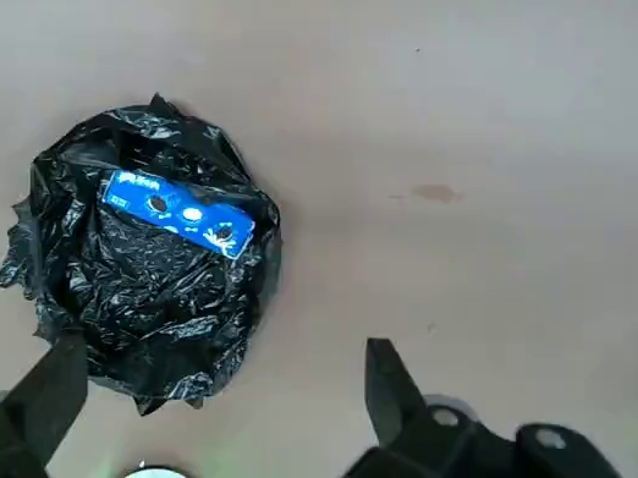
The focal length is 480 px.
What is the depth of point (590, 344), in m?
0.737
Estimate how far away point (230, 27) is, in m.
0.575
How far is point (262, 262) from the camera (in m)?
0.596
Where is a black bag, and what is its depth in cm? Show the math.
Location: (148, 258)
Opposite edges: (36, 156), (252, 332)
Size in the image = sqrt((252 - 36)**2 + (332 - 156)**2) = 279 px
True size ~ 34.0 cm
Depth = focal length * true size / size in the image = 480 * 34.0 / 279 = 58.5 cm
